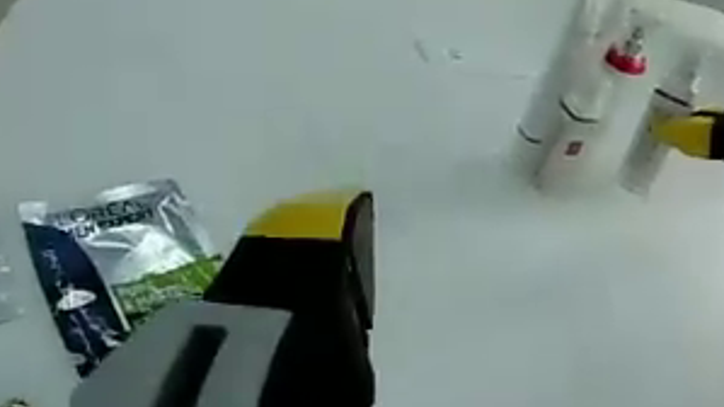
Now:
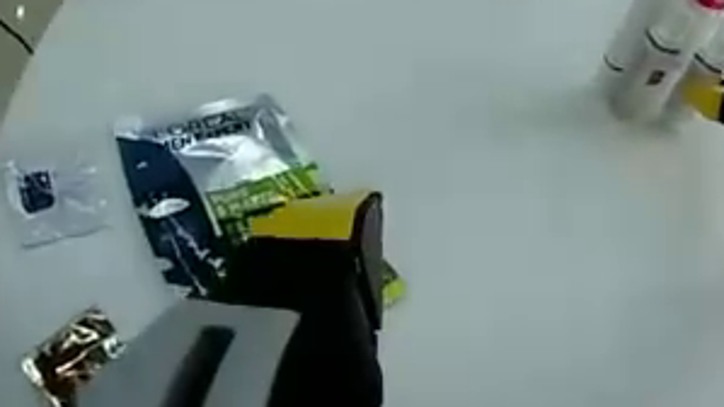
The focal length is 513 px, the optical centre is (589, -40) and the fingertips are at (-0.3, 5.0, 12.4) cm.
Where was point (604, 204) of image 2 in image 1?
[527, 284]
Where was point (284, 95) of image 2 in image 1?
[187, 180]
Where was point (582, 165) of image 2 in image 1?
[502, 244]
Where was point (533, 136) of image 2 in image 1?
[454, 210]
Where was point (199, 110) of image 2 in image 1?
[102, 196]
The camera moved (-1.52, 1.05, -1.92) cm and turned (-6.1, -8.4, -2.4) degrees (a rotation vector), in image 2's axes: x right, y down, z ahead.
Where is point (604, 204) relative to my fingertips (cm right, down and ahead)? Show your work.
Same point in image 1: (527, 284)
Lens distortion: too large to triangulate
Estimated depth ≈ 33.7 cm
Right of the camera ≈ 1.0 cm
Down from the camera ≈ 17.4 cm
Offset = (right, down, depth) - fingertips = (1.0, 17.4, 33.7) - (-0.3, 5.0, 12.4) = (1.3, 12.4, 21.3) cm
Between the fingers? no
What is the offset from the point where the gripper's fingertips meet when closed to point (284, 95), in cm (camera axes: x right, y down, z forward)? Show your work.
Same point in image 1: (187, 180)
Lens distortion: too large to triangulate
Estimated depth ≈ 28.6 cm
Right of the camera ≈ -20.1 cm
Down from the camera ≈ 8.9 cm
Offset = (right, down, depth) - fingertips = (-20.1, 8.9, 28.6) - (-0.3, 5.0, 12.4) = (-19.8, 3.9, 16.2) cm
Between the fingers? no
